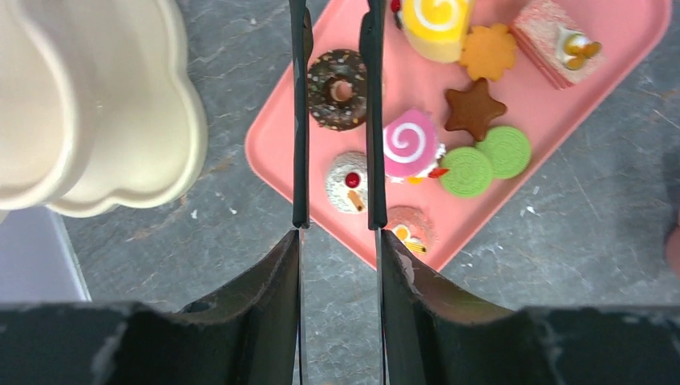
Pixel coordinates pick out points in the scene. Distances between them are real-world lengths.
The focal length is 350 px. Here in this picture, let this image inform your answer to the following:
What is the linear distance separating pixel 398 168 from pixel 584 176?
0.156 m

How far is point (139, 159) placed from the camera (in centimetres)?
36.9

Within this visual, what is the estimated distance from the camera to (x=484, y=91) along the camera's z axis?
0.907 ft

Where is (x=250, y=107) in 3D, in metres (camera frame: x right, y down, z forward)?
(-0.092, -0.084, 0.337)

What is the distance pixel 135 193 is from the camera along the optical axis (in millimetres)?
374

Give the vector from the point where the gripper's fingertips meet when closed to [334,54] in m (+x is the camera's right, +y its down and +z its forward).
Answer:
(-0.007, -0.130, 0.128)

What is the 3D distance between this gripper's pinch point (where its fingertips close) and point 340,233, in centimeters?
18.6

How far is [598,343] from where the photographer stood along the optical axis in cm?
3.2

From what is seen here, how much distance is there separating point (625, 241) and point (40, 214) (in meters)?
0.667

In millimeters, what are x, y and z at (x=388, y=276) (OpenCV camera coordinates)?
(14, 26, 111)

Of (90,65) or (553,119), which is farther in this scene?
(90,65)

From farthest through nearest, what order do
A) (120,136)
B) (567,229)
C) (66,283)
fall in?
1. (66,283)
2. (120,136)
3. (567,229)

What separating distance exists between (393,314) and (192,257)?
1.127ft

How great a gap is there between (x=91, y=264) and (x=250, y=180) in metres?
0.248

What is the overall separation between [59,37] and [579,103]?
37.7 cm

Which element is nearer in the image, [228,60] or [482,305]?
[482,305]

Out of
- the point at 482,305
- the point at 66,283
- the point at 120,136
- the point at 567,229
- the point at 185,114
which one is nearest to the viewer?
the point at 482,305

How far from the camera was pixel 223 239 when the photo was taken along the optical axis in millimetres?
374

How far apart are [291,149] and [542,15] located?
8.89 inches

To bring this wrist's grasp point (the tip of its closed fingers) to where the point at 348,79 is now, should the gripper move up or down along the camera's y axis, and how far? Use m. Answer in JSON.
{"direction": "up", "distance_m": 0.111}

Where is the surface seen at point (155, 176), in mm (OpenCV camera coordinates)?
(-202, -19, 367)

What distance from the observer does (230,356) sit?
0.054 meters

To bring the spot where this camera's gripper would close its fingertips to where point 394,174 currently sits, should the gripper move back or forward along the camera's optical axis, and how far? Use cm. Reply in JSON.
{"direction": "forward", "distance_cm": 13.5}

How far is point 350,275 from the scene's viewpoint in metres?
0.350

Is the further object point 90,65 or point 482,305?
point 90,65

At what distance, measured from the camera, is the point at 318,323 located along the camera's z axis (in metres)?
0.370

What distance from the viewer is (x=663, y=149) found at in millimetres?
270
